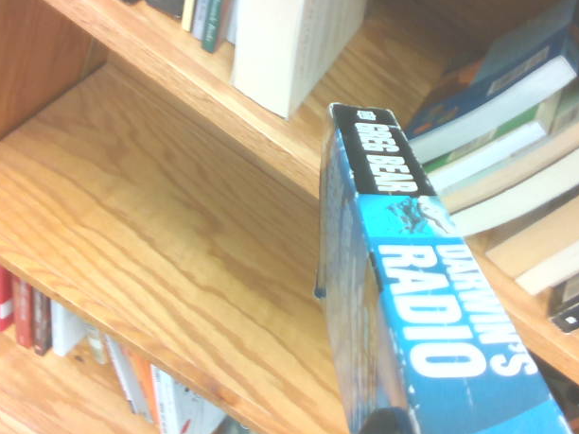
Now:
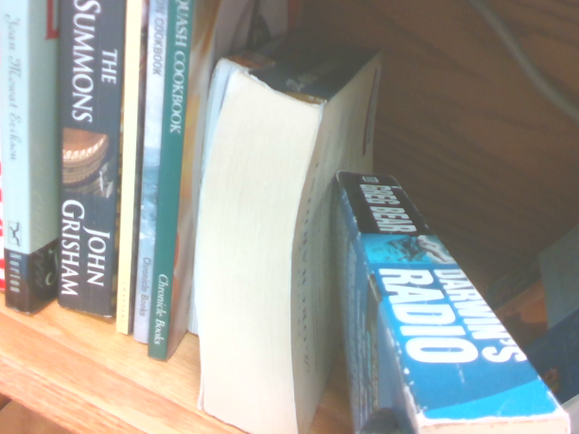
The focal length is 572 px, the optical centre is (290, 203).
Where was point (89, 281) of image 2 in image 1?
out of view
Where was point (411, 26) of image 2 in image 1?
out of view
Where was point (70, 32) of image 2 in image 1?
out of view
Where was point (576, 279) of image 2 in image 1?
[501, 57]
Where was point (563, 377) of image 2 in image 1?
[458, 110]
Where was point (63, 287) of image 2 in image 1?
out of view
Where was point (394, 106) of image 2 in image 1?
out of view
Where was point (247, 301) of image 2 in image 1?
[269, 18]
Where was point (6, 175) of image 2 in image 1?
out of view
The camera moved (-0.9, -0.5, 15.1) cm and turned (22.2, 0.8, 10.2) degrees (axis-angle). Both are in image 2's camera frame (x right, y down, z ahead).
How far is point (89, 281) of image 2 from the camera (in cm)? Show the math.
Match in image 1: out of view, so can't triangulate
Depth ≈ 25.1 cm
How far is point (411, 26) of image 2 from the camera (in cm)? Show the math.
Match in image 1: out of view, so can't triangulate
Depth ≈ 46.8 cm
